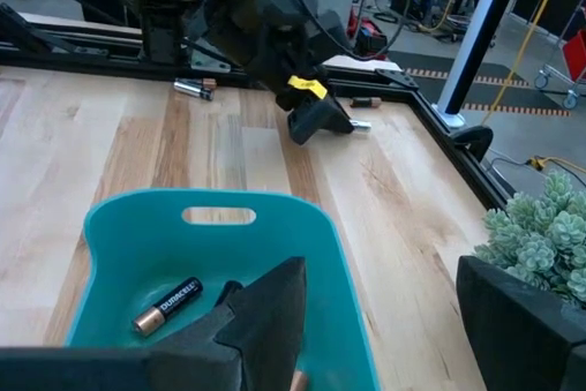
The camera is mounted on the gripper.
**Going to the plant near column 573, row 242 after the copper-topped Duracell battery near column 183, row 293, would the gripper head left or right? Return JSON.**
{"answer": "right"}

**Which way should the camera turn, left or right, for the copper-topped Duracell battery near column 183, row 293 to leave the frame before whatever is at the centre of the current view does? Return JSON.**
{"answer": "right"}

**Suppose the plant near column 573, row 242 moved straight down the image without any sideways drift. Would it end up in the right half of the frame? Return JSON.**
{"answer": "yes"}

